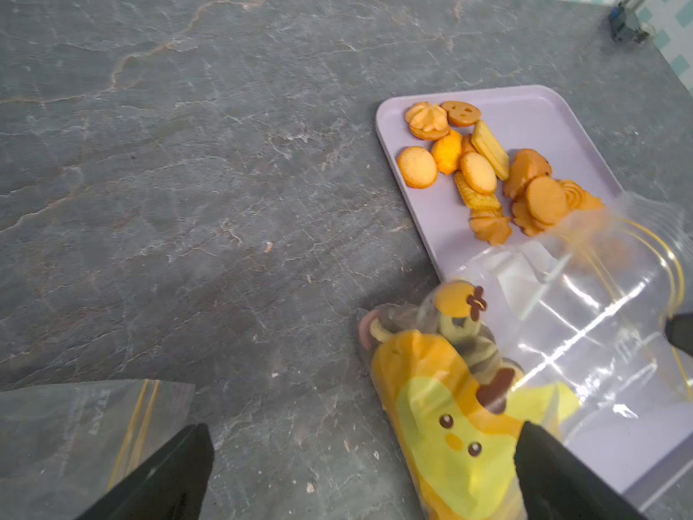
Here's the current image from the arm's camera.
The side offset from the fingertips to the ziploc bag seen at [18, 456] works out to 7 inches left.
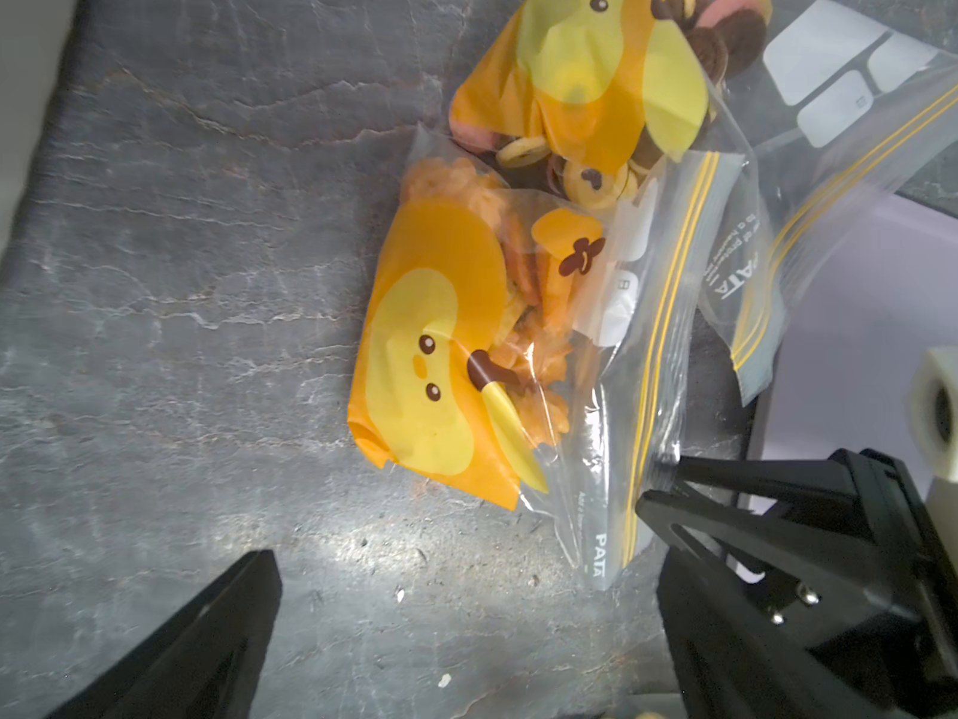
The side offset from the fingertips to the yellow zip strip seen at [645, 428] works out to 3 inches right.
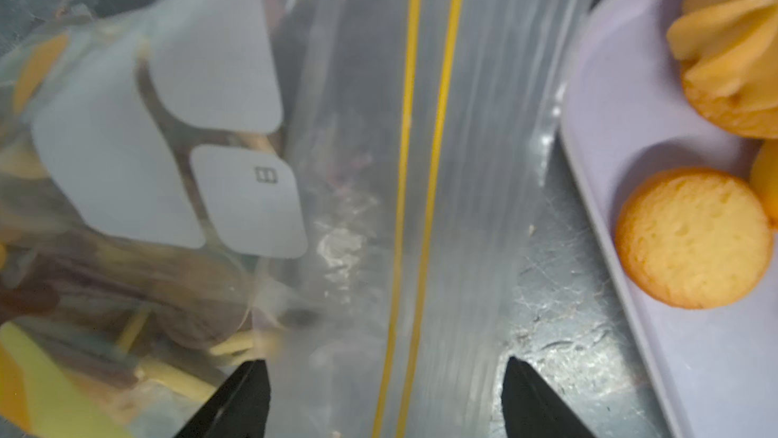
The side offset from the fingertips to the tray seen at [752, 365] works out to 5 inches right.
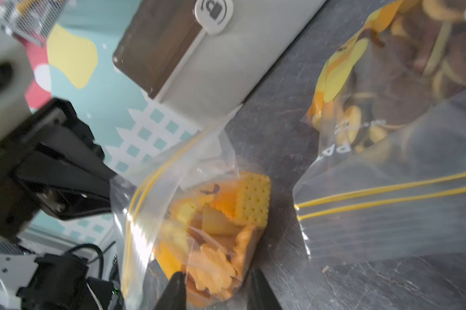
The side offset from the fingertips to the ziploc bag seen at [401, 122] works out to 4 inches right.
